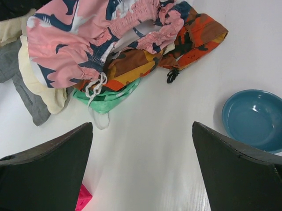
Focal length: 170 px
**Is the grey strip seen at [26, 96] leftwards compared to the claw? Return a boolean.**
true

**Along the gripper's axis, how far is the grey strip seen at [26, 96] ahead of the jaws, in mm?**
227mm

